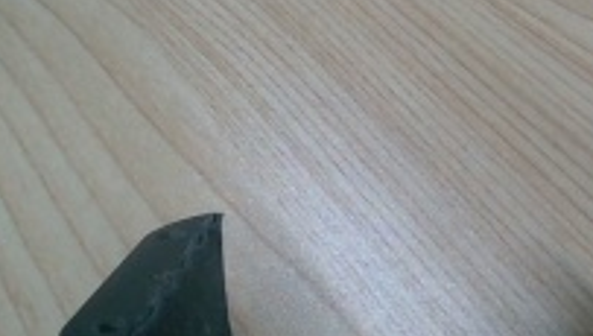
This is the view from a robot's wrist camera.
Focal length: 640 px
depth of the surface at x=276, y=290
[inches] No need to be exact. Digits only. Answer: 4
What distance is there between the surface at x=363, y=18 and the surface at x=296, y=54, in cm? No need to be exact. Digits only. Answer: 2
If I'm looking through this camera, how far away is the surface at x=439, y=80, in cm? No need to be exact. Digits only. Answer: 13
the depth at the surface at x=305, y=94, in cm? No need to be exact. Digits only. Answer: 14
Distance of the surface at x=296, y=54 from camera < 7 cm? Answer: No.
